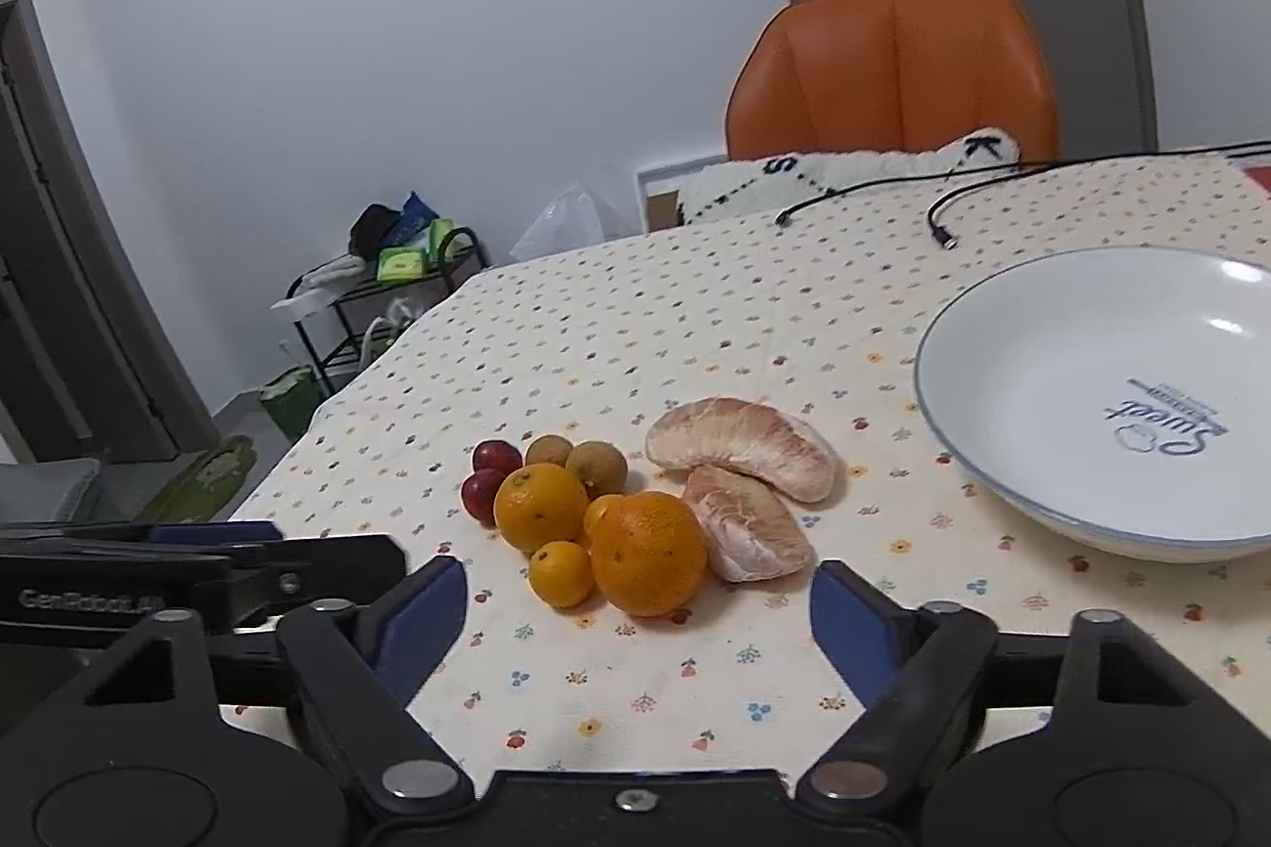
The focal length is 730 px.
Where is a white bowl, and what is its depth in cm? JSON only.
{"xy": [1166, 404], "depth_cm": 24.3}
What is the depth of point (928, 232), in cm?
46.6
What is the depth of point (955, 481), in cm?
25.9
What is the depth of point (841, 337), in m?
0.378
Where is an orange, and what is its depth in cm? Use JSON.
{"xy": [651, 550], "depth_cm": 23.7}
